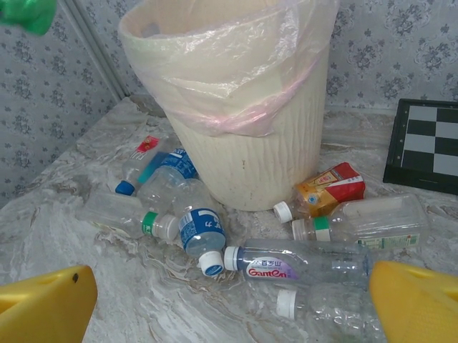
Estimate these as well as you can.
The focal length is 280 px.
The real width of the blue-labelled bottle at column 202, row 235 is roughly 6 cm.
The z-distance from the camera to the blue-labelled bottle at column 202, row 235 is 39 cm.
